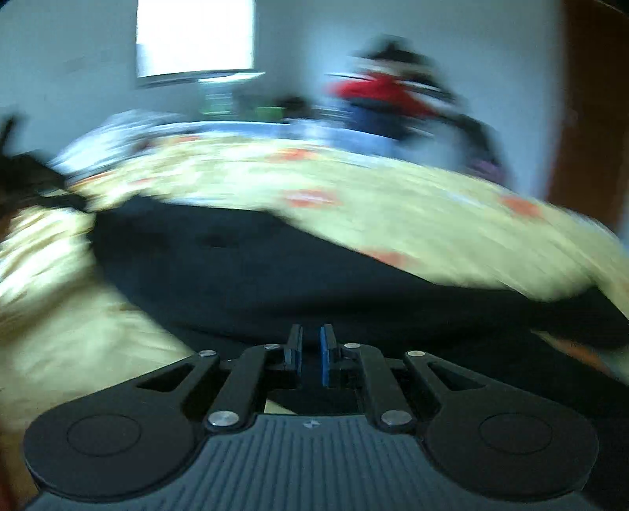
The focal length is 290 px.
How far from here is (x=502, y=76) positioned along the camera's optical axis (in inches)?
60.22

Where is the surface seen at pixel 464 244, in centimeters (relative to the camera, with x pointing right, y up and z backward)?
(20.3, 2.9, -35.7)

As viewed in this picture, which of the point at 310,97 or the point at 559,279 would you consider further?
the point at 310,97

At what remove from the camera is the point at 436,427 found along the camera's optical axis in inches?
2.00

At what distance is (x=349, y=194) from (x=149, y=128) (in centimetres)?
116.0

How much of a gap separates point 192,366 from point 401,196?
0.488 m

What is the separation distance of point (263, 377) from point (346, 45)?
2.950 m

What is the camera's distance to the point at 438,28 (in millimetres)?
1621

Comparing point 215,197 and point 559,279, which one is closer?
point 559,279

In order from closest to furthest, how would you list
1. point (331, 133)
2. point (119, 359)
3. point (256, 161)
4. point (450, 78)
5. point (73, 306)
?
1. point (119, 359)
2. point (73, 306)
3. point (256, 161)
4. point (331, 133)
5. point (450, 78)

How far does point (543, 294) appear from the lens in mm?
262

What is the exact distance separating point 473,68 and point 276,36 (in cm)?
192.0

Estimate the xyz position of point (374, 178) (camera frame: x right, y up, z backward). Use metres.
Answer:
(0.131, 0.186, -0.598)

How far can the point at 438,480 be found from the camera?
0.121ft

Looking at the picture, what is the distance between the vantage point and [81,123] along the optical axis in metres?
1.405

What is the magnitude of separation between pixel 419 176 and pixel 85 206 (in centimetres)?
64.4

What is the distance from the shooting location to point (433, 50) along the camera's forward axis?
1.751m

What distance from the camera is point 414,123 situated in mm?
1721

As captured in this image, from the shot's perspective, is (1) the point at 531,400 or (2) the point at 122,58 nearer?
(1) the point at 531,400

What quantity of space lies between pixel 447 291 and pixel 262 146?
2.524ft

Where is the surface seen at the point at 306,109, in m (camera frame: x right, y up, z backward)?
(-0.061, 1.535, -2.604)

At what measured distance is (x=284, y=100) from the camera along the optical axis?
2686mm

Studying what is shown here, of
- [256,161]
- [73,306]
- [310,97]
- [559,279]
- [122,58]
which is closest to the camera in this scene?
[73,306]
